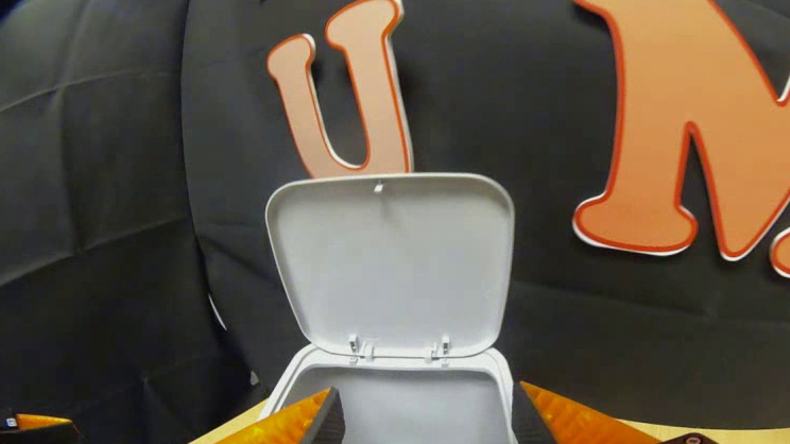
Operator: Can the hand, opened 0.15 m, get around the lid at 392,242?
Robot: no
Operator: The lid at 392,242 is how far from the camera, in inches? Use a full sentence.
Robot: The depth of the lid at 392,242 is 9.9 in.
